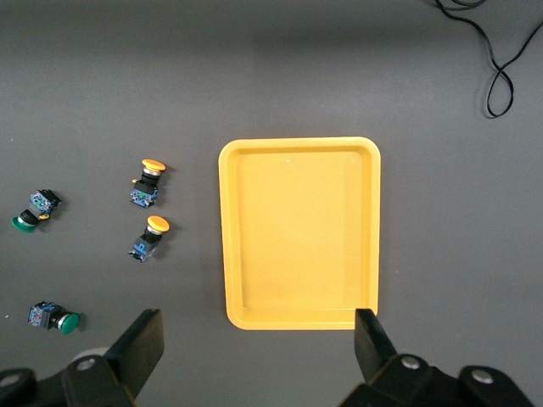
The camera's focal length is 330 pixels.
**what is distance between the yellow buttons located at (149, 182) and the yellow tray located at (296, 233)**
26.9 cm.

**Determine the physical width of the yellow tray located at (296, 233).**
26.8 cm.

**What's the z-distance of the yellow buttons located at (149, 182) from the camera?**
56.3 cm.

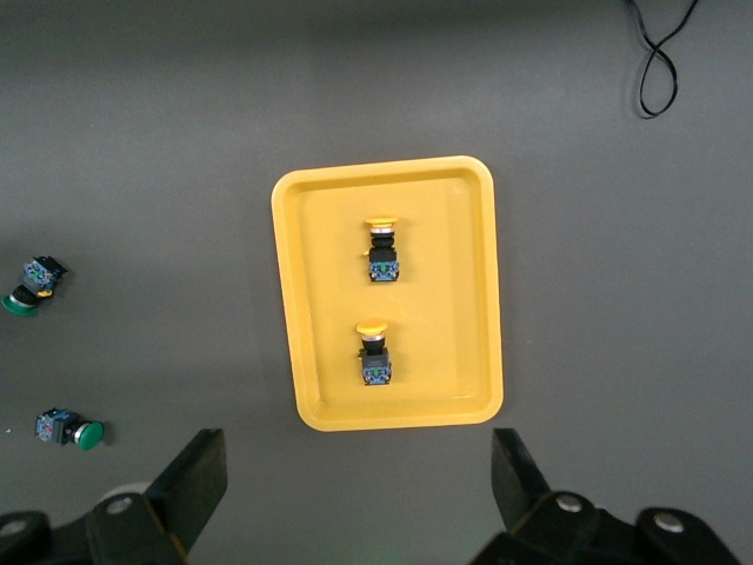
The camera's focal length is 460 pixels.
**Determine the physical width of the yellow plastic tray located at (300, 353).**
26.8 cm.

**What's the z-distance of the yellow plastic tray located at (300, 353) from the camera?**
58.7 cm.

